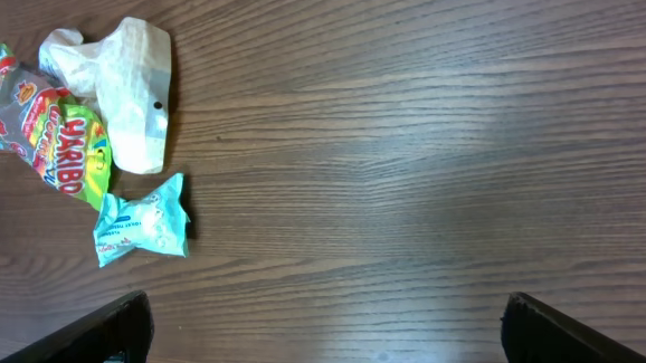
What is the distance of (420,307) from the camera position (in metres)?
0.328

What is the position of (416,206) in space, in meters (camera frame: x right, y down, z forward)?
(0.082, 0.022, 0.319)

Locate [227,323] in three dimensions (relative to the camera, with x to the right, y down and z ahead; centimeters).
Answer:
(-10.4, 15.5, 39.6)

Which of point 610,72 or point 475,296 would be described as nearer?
point 610,72

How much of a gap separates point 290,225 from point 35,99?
28.4cm

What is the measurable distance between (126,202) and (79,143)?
2.99 inches

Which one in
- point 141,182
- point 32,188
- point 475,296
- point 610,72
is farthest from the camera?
point 32,188

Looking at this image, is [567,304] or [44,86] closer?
[567,304]

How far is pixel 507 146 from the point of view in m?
0.291

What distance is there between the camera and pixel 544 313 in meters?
0.078

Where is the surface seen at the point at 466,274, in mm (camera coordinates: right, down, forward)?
(124, 80, 312)

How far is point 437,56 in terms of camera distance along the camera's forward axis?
30.1cm

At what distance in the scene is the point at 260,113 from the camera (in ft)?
1.173

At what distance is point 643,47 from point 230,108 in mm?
344

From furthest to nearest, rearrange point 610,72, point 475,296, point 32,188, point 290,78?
point 32,188 → point 290,78 → point 475,296 → point 610,72

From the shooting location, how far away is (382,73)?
31.7 cm

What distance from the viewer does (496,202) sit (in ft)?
0.979

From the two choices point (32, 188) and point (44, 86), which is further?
point (32, 188)

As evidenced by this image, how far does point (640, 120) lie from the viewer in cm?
26.1

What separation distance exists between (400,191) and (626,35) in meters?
0.201

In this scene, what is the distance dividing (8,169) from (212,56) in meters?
0.348

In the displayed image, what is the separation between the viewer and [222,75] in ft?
1.202

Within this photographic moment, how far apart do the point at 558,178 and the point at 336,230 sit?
7.47 inches
